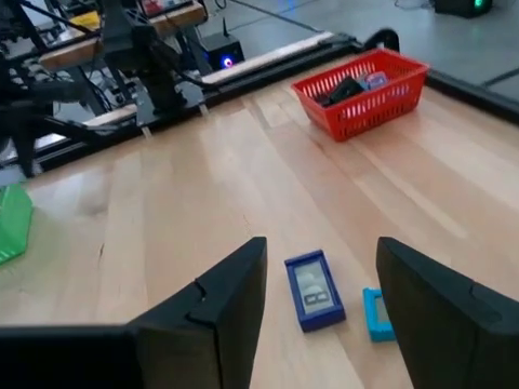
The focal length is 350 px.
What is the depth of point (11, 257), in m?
0.423
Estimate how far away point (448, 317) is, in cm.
6.5
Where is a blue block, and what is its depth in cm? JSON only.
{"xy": [320, 309], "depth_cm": 26.4}
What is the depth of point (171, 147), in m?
0.556
